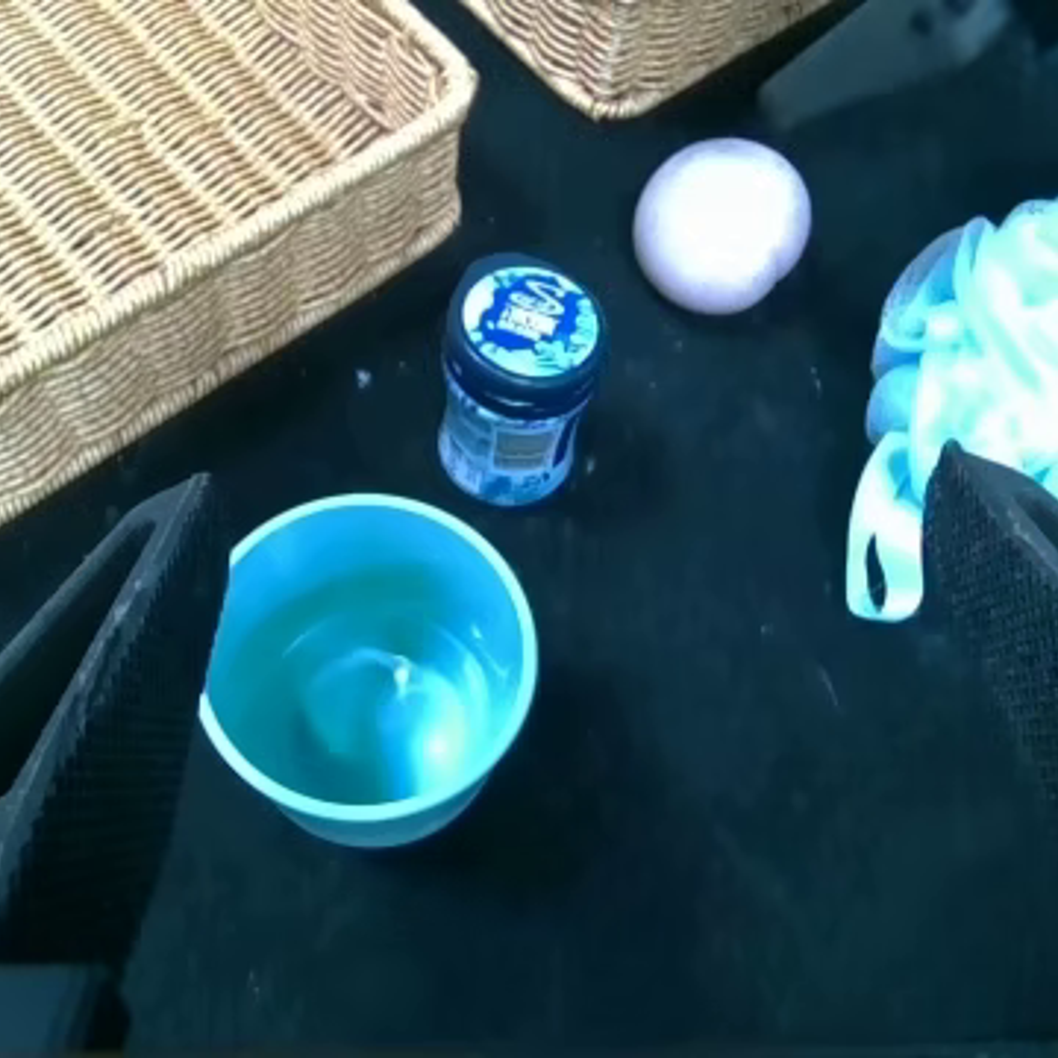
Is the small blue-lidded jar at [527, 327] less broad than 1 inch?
nope

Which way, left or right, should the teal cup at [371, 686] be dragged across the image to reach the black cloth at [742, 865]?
right

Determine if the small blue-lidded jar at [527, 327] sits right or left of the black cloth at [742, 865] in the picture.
left

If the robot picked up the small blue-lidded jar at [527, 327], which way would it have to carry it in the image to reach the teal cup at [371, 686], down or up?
down

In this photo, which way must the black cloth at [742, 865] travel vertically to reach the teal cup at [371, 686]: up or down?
up

